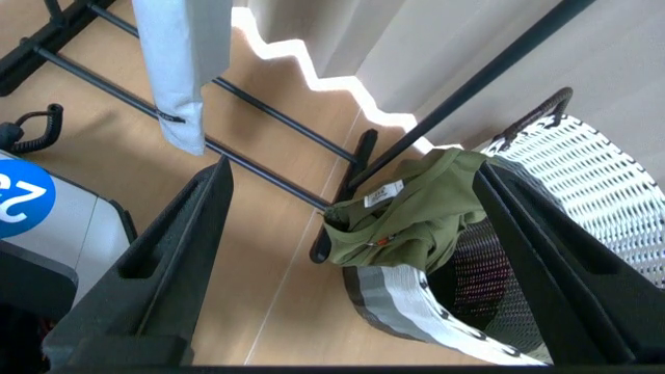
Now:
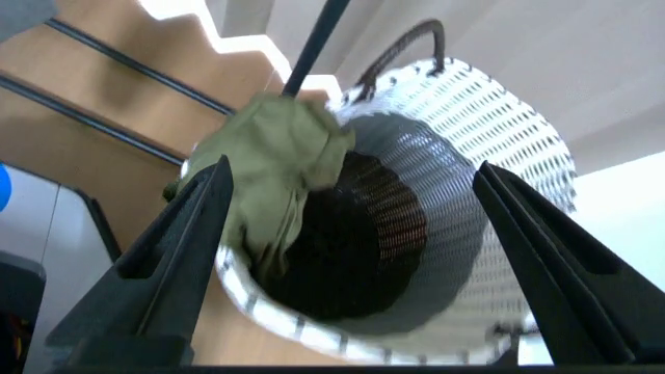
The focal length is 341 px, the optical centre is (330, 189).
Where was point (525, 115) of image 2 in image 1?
[623, 163]
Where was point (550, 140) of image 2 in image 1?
[645, 186]
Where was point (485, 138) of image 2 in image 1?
[580, 182]
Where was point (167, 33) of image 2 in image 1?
[272, 71]
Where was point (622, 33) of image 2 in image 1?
out of view
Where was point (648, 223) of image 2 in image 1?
out of view
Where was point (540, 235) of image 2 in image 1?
on the gripper
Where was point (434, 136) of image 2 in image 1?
[526, 176]
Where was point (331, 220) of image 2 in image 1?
hidden
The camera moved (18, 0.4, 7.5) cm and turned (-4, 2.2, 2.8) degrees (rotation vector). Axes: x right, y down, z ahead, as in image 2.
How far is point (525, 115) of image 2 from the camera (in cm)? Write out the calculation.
Match in image 1: (623, 163)
Lens distortion: small
Corrected for the turn = (623, 163) rotated by (4, -2.2, -2.8) degrees = (601, 126)
Disparity in x = 601 - 525 = 76 px
Pixels from centre = 601 - 330 = 271 px
Depth = (focal length · move right - pixels from centre · move ahead) / disparity = (341 · 18 - 271 · 7.5) / 76 = (6138 - 2032.5) / 76 = 4105.5 / 76 = 54.0 cm
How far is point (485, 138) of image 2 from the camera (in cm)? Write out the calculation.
Match in image 1: (580, 182)
Lens distortion: small
Corrected for the turn = (580, 182) rotated by (4, -2.2, -2.8) degrees = (560, 147)
Disparity in x = 560 - 485 = 75 px
Pixels from centre = 560 - 330 = 230 px
Depth = (focal length · move right - pixels from centre · move ahead) / disparity = (341 · 18 - 230 · 7.5) / 75 = (6138 - 1725) / 75 = 4413 / 75 = 58.8 cm
